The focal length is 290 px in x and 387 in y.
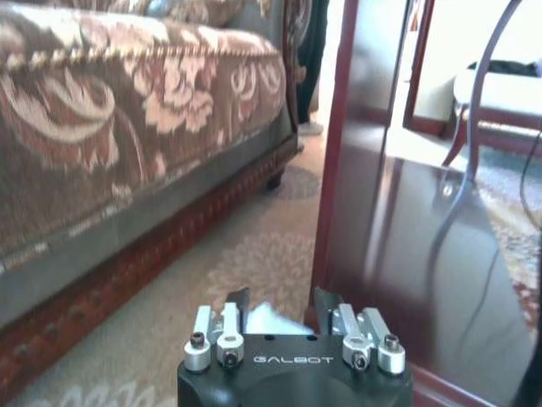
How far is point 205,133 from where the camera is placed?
60.9 centimetres

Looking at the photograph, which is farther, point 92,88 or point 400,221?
point 400,221

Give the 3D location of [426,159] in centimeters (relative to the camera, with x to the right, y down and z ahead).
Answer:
(93.7, -20.0, 174.7)

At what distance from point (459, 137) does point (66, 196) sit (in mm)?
1893

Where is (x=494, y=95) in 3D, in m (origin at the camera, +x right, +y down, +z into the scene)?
(1.351, -0.491, 1.752)

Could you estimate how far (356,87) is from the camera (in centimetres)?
53.9

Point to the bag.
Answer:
(267,318)

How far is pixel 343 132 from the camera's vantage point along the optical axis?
51.9cm

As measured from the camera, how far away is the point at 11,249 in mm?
326

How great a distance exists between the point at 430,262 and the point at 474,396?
0.36 metres

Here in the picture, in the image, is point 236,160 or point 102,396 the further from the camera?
point 236,160

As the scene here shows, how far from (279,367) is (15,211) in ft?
1.18

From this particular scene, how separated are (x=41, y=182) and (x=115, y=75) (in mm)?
156

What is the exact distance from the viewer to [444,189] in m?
1.31

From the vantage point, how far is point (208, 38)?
653 mm

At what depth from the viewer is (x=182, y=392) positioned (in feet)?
0.40

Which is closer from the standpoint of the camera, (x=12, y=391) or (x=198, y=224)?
(x=12, y=391)

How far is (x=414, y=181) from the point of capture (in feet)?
4.41
